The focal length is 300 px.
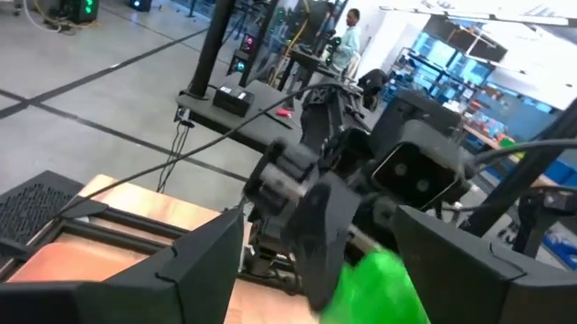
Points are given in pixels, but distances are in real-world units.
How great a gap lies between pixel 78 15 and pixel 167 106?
212.9 centimetres

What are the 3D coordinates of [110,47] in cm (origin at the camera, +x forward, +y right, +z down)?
(364.7, -219.7, -141.1)

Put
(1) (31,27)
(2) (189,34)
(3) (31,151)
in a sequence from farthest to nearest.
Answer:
(2) (189,34) → (1) (31,27) → (3) (31,151)

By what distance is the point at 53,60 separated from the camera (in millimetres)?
2763

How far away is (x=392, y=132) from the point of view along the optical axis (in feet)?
0.826

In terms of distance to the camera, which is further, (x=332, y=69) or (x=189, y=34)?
(x=189, y=34)

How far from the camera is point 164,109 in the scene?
9.606 feet

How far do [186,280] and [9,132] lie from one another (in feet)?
8.038

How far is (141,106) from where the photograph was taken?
277.3cm

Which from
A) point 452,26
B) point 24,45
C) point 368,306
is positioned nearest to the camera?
point 368,306

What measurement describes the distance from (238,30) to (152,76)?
5.270 feet

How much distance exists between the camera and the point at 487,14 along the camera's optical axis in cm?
391.5

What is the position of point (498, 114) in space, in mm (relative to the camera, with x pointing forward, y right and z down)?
(4369, 3130, -709)

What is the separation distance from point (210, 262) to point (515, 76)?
5.480m

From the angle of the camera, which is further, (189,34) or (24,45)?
(189,34)

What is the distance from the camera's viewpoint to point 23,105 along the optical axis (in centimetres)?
207.9

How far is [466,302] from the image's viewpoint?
6.8cm

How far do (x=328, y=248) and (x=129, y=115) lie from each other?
2.815 m

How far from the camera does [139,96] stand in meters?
2.917

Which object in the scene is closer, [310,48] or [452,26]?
[310,48]

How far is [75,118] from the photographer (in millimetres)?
2210

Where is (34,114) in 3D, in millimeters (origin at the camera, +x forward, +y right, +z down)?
(2045, -1768, -330)

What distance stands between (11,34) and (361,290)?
4040 mm
